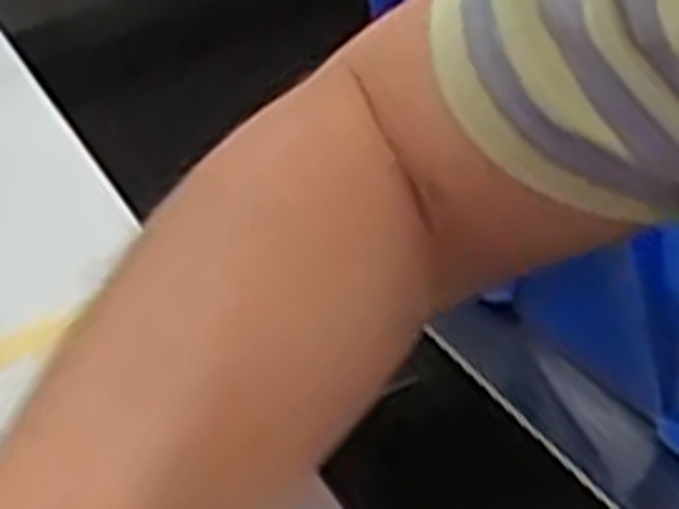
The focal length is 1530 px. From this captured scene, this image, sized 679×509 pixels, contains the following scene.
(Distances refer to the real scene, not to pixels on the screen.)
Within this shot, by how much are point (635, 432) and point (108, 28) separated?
1219 mm

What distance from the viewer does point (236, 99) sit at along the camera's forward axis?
70.70 inches

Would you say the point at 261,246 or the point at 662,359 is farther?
the point at 662,359

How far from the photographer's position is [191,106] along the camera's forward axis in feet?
5.843

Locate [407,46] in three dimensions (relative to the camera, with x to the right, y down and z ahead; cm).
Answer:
(1.6, -5.1, 37.9)

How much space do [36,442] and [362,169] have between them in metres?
0.111

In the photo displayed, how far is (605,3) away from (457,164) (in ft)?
0.219

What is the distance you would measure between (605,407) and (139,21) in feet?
3.999

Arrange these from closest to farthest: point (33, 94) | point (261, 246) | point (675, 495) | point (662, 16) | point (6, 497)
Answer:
point (6, 497) < point (662, 16) < point (261, 246) < point (33, 94) < point (675, 495)

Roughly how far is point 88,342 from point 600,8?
0.128 metres

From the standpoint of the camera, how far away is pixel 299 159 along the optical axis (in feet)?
1.185

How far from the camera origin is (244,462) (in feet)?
1.072

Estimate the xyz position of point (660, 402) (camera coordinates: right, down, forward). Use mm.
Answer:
(153, 71, 744)

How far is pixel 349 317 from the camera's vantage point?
35.9 centimetres

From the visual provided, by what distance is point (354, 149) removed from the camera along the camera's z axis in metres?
0.365

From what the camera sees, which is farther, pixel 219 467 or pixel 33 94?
pixel 33 94

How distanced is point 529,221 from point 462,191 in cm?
1.9

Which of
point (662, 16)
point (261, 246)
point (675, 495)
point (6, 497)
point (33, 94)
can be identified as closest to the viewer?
point (6, 497)

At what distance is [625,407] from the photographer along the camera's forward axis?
2.460 feet

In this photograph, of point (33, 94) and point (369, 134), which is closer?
point (369, 134)

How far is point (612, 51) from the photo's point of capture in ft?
1.054

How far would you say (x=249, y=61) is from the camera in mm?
1828

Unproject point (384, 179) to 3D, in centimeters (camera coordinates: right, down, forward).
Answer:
(1.1, -1.8, 36.7)
